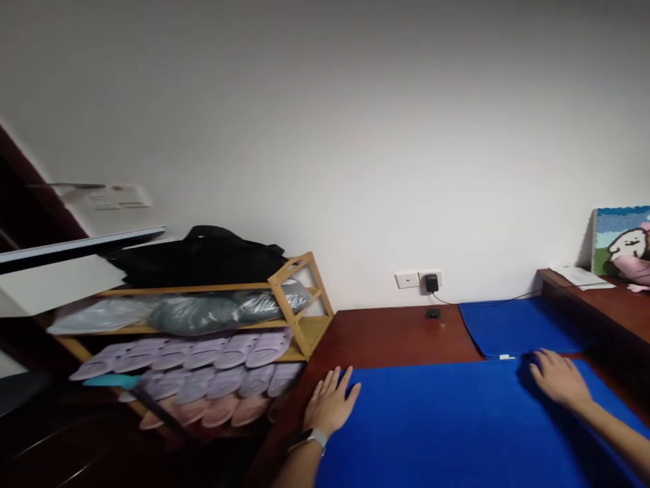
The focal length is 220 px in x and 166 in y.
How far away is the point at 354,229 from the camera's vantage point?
0.977 meters

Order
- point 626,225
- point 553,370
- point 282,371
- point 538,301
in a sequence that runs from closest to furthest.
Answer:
point 553,370 < point 626,225 < point 538,301 < point 282,371

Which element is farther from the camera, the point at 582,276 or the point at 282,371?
the point at 282,371

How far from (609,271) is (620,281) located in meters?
0.065

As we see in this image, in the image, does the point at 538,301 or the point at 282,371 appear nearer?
the point at 538,301

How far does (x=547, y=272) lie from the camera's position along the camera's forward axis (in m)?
0.565

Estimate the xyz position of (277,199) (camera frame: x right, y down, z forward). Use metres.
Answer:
(-0.187, -0.259, 1.111)

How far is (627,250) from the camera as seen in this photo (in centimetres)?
41.1

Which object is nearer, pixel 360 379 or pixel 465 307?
pixel 360 379

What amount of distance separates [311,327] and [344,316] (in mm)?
124

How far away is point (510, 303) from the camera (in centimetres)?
63.6

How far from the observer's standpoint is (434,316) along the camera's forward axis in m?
0.737

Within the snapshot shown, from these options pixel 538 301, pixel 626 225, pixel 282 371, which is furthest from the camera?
pixel 282 371

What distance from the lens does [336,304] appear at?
37.70 inches

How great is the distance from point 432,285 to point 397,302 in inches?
7.61

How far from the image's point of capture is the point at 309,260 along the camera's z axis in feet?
2.624

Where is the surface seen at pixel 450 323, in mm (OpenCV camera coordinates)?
(420, 374, 670)

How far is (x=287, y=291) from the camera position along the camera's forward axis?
0.761 meters

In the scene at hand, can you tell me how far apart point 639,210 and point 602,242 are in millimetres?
169

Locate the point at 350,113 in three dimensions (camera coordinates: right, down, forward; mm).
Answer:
(129, -875, 1133)

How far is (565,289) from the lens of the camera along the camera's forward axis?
46.9 centimetres

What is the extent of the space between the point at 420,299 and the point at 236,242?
671 mm

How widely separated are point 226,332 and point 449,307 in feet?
2.646
